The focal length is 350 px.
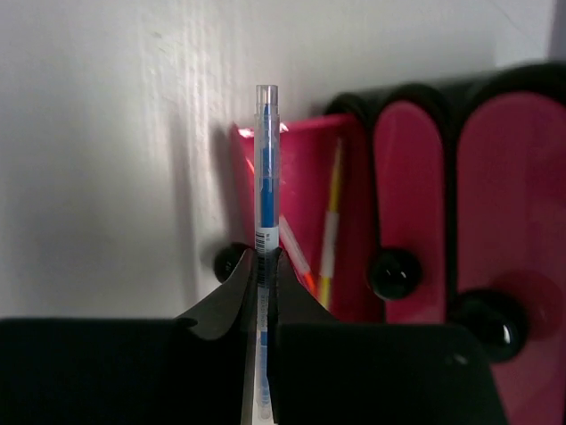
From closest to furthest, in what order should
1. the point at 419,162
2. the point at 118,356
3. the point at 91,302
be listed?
the point at 118,356 < the point at 419,162 < the point at 91,302

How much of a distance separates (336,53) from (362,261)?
0.158 m

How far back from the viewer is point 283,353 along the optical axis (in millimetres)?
32

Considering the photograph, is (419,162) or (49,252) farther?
(49,252)

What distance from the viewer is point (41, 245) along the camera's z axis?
0.677ft

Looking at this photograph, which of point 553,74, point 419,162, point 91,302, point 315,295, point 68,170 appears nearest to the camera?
point 553,74

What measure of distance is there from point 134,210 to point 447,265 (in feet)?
0.608

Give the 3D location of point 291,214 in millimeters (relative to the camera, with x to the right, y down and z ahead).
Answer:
(6, 2, 254)

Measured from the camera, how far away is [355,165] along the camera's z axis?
254 mm

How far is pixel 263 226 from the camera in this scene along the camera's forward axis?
0.135 meters

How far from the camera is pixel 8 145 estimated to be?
0.624 ft

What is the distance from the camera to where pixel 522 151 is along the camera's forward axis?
4.81 inches

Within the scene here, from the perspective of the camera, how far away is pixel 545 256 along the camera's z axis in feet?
0.404

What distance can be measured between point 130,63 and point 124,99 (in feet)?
0.068

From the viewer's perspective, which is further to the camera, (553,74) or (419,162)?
(419,162)

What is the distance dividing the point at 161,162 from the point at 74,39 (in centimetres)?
8.0

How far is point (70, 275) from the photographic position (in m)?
0.216

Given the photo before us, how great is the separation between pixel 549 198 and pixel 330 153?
150 millimetres

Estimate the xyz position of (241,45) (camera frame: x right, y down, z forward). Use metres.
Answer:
(-0.027, -0.108, 0.227)

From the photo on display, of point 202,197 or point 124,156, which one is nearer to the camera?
point 124,156

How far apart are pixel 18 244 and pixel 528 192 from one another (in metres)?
0.256

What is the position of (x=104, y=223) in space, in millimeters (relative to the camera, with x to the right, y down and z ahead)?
(-112, 7, 217)

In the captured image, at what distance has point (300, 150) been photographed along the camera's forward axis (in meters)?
0.245
